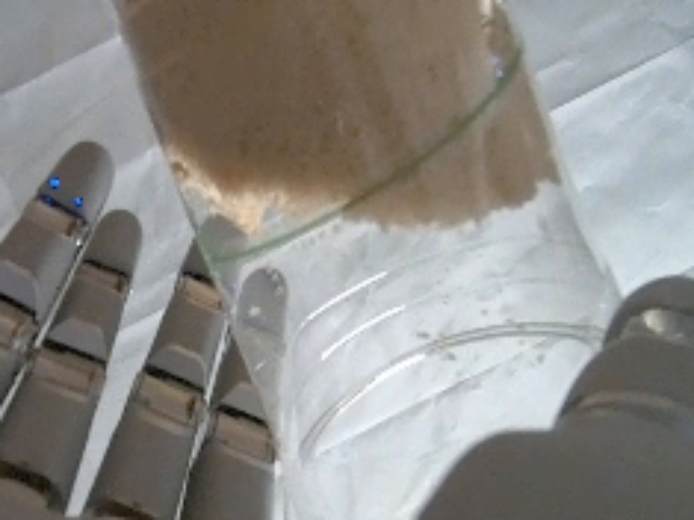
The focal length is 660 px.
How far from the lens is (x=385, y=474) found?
0.385 ft

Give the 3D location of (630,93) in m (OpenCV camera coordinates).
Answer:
(0.285, -0.157, 0.851)

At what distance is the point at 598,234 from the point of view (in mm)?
873

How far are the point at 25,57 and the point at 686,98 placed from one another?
0.713 m

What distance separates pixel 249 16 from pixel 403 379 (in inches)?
2.28

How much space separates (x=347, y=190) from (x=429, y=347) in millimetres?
27

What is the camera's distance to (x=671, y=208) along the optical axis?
2.965ft

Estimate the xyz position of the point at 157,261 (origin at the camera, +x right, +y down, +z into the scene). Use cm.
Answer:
(-20.0, -0.1, 67.9)

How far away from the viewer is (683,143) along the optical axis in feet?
2.925

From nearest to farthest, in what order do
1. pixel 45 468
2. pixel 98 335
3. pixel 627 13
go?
pixel 45 468 → pixel 98 335 → pixel 627 13

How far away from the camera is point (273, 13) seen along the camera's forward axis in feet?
0.337

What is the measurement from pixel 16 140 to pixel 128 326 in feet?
0.687

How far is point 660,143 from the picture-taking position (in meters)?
0.880

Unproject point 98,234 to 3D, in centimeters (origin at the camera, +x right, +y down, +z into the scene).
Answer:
(-5.3, -0.6, 13.5)

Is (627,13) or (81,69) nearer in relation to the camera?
(81,69)

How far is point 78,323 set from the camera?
119mm

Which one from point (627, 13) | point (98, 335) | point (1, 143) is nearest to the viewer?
point (98, 335)

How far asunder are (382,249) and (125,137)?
1.947 ft

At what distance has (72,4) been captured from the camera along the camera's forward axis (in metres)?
0.609

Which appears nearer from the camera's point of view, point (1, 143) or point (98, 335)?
point (98, 335)

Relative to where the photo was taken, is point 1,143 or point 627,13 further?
point 627,13

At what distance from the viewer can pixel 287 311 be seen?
0.114 m

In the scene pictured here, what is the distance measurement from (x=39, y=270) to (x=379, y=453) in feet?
0.229
